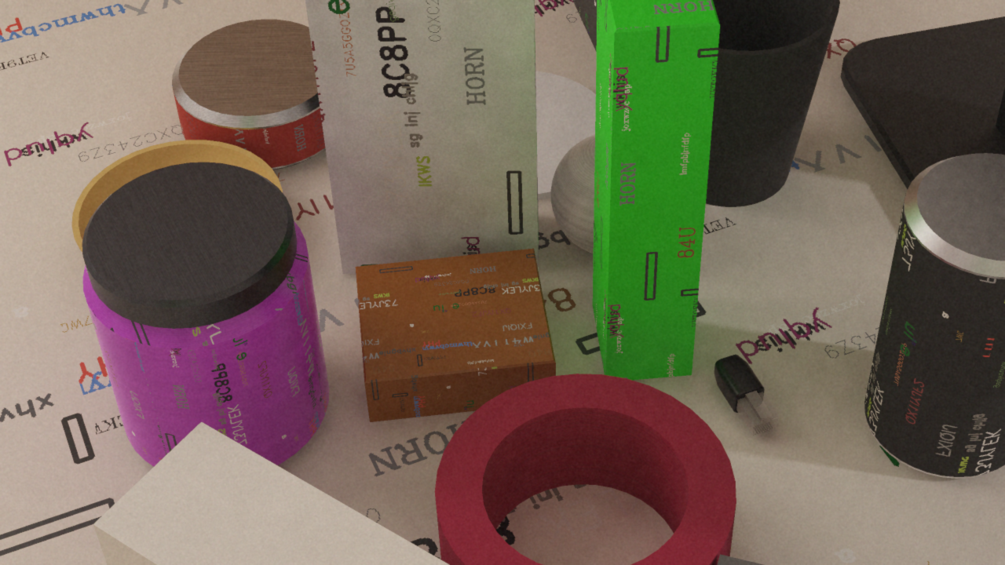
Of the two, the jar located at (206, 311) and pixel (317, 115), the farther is pixel (317, 115).
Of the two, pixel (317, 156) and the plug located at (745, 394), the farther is pixel (317, 156).
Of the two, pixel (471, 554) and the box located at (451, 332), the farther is the box located at (451, 332).
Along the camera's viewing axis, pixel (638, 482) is 65.4 cm out.
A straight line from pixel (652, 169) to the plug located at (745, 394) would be 11.8 cm long.
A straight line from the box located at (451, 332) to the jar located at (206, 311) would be 12.5 cm long.
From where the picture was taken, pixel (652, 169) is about 62.0 cm away.
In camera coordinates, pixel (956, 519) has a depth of 65.0 cm.
